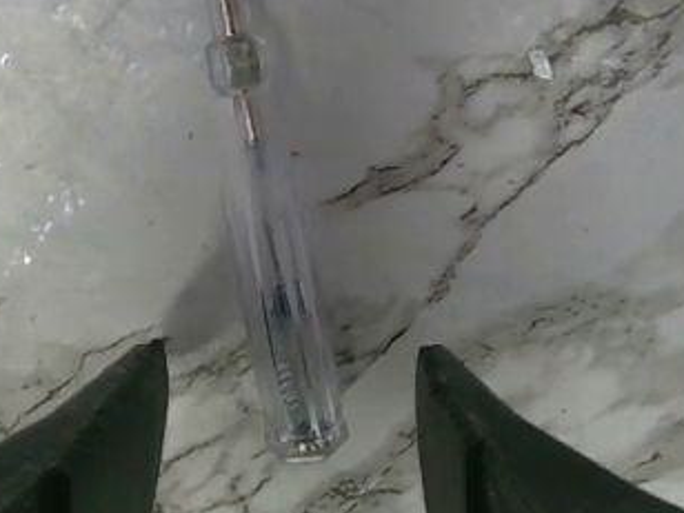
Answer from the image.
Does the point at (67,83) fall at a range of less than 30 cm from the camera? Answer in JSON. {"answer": true}
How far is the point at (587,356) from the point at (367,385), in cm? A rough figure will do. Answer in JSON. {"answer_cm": 4}
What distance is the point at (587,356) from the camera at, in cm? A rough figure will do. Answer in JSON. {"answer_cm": 16}
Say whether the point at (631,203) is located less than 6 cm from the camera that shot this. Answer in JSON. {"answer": false}
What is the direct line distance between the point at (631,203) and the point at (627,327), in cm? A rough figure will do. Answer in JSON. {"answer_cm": 2}
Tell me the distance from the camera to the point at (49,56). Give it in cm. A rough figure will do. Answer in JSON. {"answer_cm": 13}
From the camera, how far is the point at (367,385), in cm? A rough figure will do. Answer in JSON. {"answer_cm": 16}
